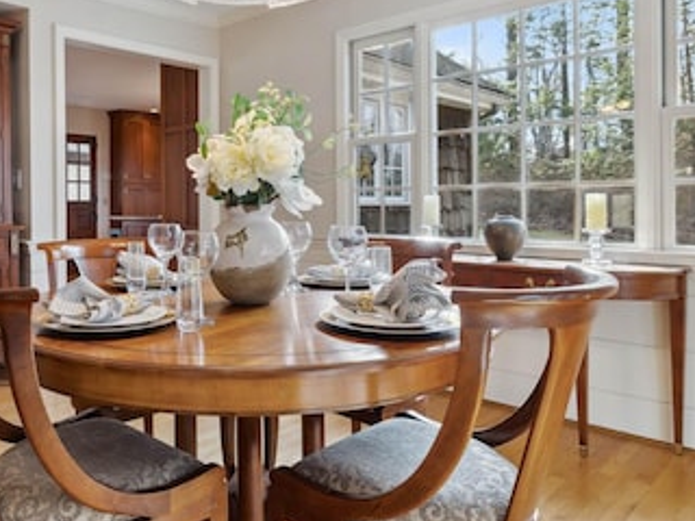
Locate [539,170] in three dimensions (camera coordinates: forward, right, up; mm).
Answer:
(3538, 957, 475)

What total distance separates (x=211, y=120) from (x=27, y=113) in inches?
57.8

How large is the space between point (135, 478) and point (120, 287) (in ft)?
2.70

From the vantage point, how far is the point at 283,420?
10.4 feet

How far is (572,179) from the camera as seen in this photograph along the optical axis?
11.3 feet

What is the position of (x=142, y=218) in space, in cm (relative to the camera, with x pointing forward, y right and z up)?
(901, -297, 61)

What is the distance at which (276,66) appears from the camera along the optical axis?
14.5ft

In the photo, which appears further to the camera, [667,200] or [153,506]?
[667,200]

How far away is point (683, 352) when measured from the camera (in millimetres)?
2998

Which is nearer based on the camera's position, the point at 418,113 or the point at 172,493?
the point at 172,493

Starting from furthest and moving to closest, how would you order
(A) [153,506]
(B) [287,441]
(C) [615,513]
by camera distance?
(B) [287,441]
(C) [615,513]
(A) [153,506]

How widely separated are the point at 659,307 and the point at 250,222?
7.18 feet

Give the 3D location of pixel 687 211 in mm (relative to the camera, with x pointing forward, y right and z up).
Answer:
(3141, 1449, 229)

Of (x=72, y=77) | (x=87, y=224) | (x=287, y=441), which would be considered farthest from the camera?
(x=87, y=224)

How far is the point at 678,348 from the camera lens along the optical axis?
300 cm

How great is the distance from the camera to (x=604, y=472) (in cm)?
284

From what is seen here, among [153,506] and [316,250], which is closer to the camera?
[153,506]

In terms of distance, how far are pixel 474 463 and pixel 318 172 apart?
10.1 ft

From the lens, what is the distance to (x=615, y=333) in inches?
129

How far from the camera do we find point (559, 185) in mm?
3479

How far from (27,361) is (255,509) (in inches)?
33.6

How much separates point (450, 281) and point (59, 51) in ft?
9.42

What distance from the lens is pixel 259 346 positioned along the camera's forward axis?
4.31ft
